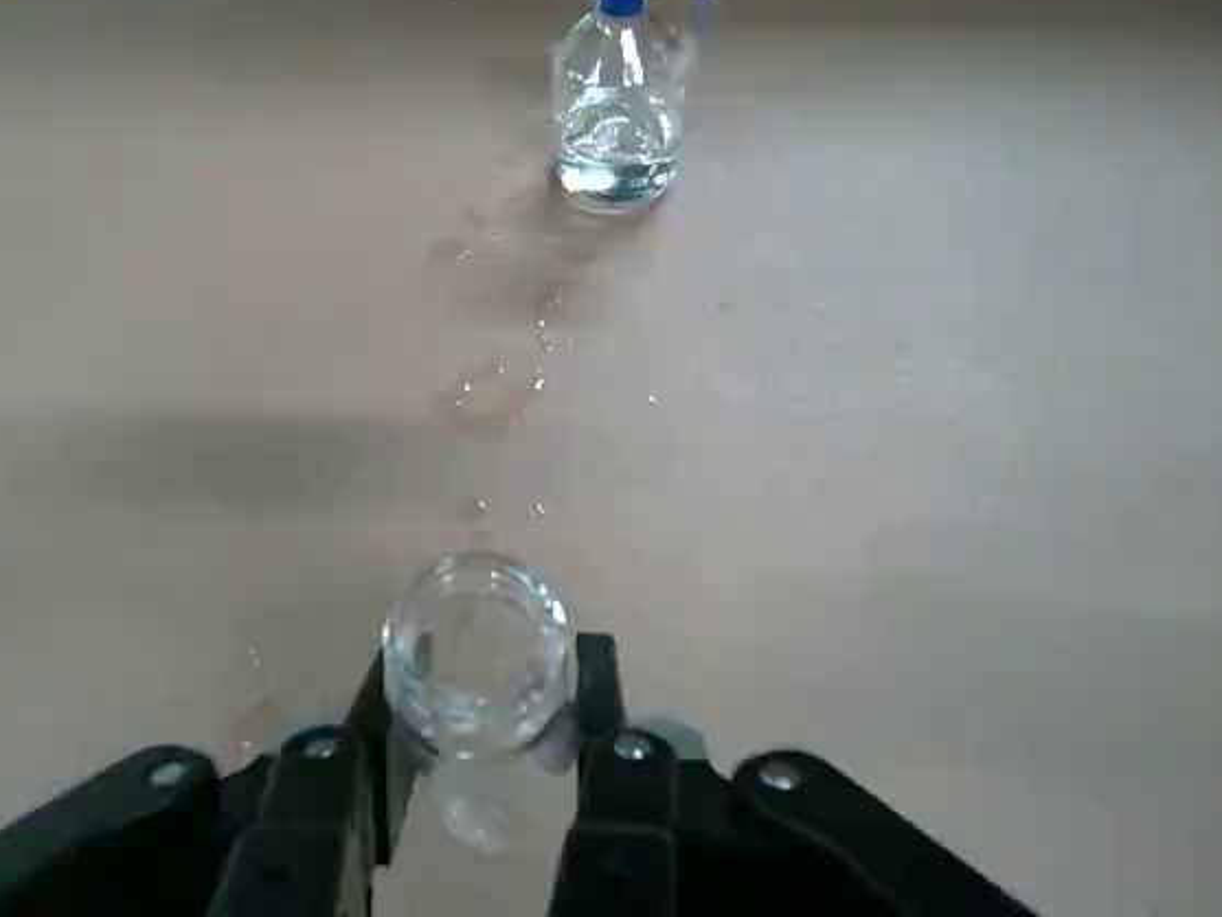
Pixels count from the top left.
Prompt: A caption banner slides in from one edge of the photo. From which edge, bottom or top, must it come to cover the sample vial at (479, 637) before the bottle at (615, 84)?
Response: bottom

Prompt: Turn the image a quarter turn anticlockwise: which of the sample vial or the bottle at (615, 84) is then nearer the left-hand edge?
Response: the bottle

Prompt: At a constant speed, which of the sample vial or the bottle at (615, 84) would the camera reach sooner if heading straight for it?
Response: the sample vial

